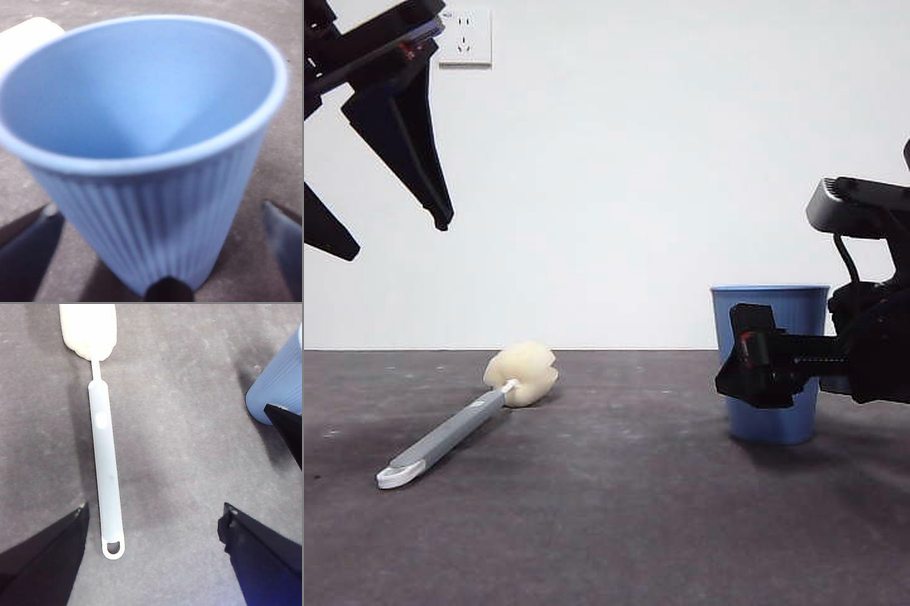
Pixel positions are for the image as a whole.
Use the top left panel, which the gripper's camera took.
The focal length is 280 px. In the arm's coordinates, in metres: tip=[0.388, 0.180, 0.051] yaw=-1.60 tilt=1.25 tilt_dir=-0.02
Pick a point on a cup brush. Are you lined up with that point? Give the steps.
Cup brush: pixel (12, 41)
Going straight down, the gripper lands at: (163, 248)
Offset right in the image: about -0.141 m
Offset up in the image: about 0.179 m
Image right, in the arm's axes = (cos(yaw), sin(yaw)) = (cos(-1.60), sin(-1.60)) = (-0.029, -1.000)
Image up, in the arm's axes = (-sin(yaw), cos(yaw)) = (1.000, -0.029)
Move = offset right * image right + offset up * image up = -0.141 * (-0.029, -1.000) + 0.179 * (1.000, -0.029) = (0.183, 0.136) m
Goal = tip + move = (0.388, 0.180) + (0.183, 0.136) = (0.571, 0.316) m
Distance to move = sqrt(0.183^2 + 0.136^2) = 0.228 m
Lined up (within 0.02 m)? 0.228 >= 0.02, so no
